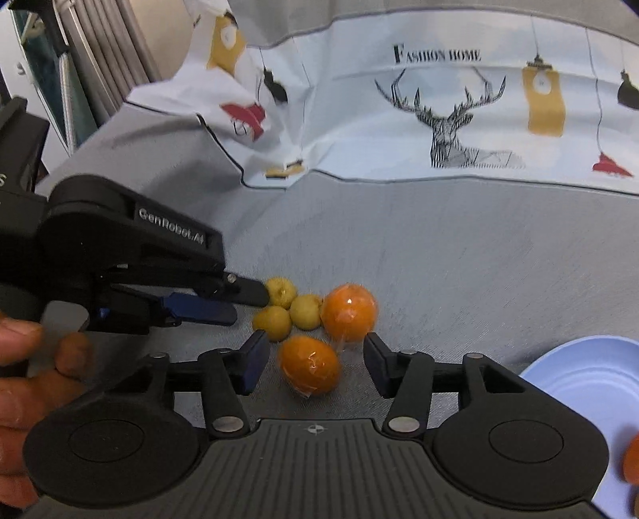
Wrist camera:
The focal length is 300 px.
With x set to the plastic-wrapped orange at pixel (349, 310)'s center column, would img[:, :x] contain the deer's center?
no
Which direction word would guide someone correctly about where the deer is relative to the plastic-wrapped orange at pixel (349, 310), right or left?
right
